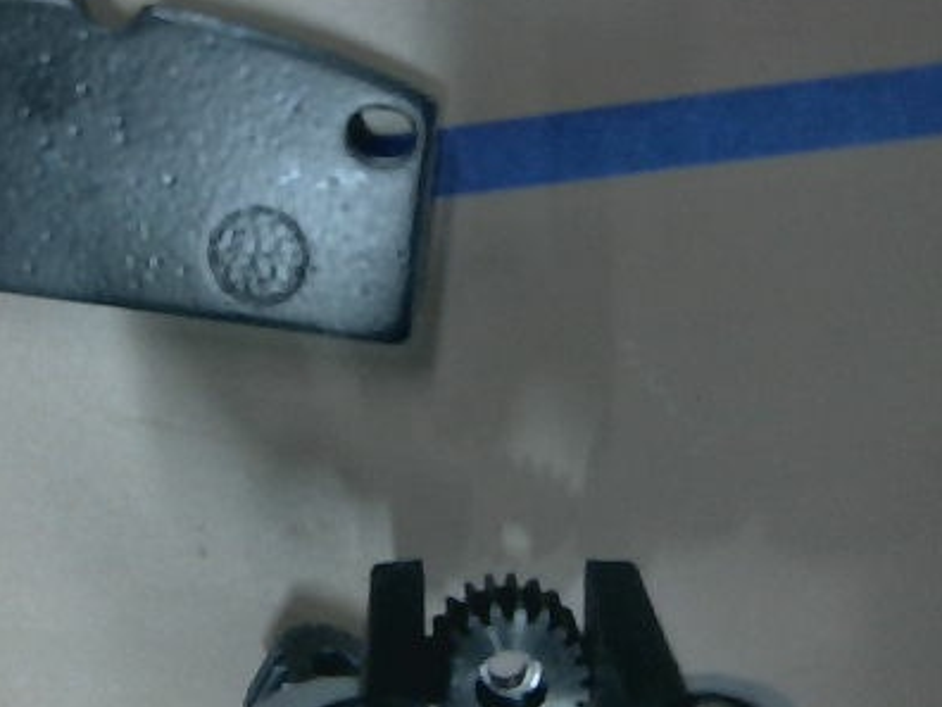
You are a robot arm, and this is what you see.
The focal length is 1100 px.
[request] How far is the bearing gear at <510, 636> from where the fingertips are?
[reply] About 1.3 cm straight-line.
